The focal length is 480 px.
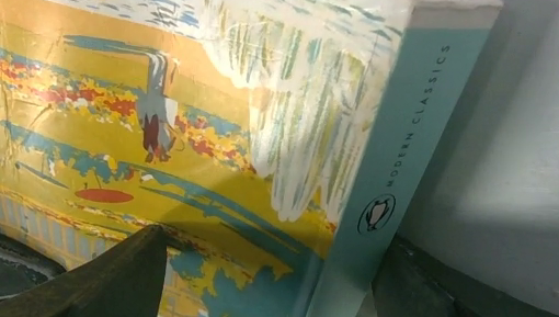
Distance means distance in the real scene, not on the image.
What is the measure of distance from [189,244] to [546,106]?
98mm

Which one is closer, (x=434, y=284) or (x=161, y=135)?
(x=434, y=284)

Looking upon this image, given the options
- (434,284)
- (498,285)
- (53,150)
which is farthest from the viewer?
(53,150)

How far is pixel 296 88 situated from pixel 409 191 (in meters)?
0.039

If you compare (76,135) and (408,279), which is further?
(76,135)

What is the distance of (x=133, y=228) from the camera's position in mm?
146

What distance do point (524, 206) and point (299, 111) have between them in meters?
0.056

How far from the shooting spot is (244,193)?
120mm

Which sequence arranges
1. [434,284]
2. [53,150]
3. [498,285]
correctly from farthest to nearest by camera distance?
[53,150]
[498,285]
[434,284]

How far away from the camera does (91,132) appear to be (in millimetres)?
132

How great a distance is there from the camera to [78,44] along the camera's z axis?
0.390 ft

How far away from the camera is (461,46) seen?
92 millimetres

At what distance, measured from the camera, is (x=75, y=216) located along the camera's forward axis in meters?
0.153

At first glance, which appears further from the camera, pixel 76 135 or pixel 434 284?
pixel 76 135

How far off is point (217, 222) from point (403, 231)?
58 mm

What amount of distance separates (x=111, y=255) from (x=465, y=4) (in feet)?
0.305

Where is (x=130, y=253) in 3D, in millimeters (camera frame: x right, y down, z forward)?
(-36, 23, 114)

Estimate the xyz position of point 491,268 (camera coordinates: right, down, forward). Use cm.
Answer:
(5.4, 2.8, 12.1)

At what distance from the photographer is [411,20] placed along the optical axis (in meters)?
0.082

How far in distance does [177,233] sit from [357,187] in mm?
61

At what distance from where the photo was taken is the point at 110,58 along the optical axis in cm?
11.8

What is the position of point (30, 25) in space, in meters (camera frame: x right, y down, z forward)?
(-0.063, -0.034, 0.121)

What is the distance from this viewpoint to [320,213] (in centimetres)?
11.1
